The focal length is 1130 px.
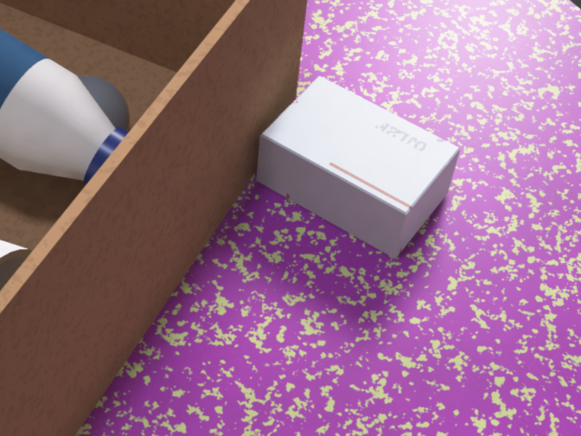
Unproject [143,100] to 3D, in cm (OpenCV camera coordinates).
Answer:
(-7.4, -5.9, 56.5)

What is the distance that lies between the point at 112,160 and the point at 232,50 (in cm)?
8.6

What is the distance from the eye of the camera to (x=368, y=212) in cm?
50.6

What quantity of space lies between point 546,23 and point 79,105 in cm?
28.7

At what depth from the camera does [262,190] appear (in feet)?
1.76

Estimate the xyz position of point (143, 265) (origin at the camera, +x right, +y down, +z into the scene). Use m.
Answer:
(-0.058, 0.019, 0.446)

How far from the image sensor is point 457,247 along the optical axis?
0.53m

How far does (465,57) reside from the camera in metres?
0.61

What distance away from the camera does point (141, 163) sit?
15.75 inches

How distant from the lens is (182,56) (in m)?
0.57

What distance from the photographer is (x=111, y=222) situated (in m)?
0.40

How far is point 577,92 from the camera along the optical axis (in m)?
0.60

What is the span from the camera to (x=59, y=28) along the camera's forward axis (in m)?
0.59

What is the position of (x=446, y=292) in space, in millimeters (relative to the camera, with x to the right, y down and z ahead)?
(70, 33, 508)
